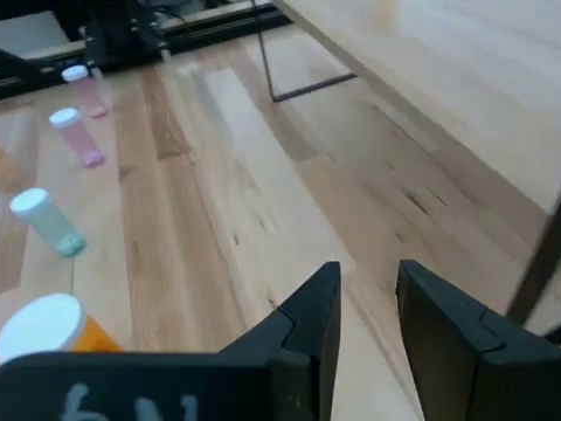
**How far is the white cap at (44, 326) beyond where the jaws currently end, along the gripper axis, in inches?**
3.2 in.

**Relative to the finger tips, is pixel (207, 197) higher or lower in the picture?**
Higher.

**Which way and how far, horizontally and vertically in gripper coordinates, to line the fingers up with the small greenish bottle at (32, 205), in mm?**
250 mm left and 43 mm down.

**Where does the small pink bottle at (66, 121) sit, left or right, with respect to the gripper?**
Left.

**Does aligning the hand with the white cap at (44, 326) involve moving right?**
No.

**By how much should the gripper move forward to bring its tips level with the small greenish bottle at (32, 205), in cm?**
18.2 cm.

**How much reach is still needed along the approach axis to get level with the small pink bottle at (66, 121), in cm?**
29.8 cm.

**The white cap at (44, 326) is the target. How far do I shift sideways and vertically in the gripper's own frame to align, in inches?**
7.0 in left and 3.2 in down.

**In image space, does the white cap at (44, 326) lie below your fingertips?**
Yes.

